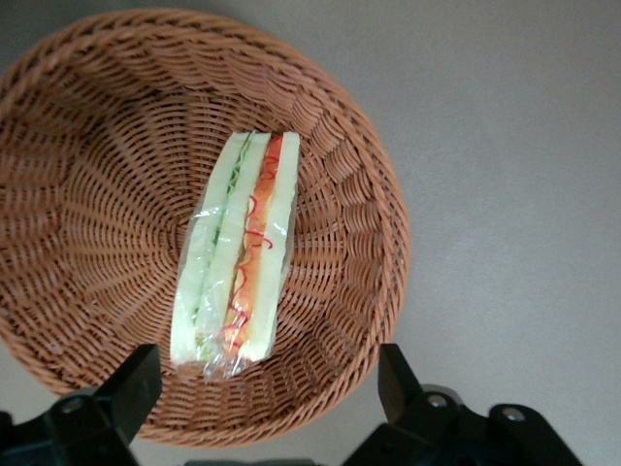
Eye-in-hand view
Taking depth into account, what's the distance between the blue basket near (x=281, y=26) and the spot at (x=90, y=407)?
This image doesn't seem to have a blue basket in it.
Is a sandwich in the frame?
yes
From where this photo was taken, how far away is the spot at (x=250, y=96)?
Depth: 0.246 meters.
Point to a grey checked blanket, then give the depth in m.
I can't tell, because I don't see any grey checked blanket.
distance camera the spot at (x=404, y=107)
Around 0.264 meters.
